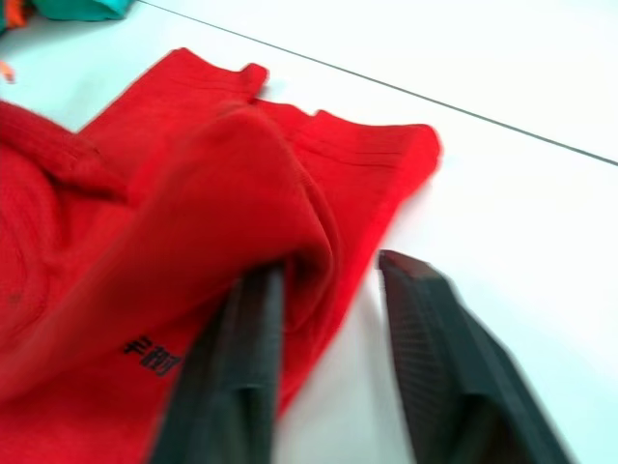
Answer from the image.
Query: What is the true 3D distance from the spot at (2, 199) to the spot at (476, 131)?
A. 45 millimeters B. 21 millimeters C. 195 millimeters D. 93 millimeters
Result: C
Query: Please report the distance between the lens and the spot at (248, 190).
A. 33 millimeters B. 50 millimeters C. 77 millimeters
Result: C
Query: Let me know the depth of the spot at (297, 68).
A. 220 millimeters B. 141 millimeters
Result: A
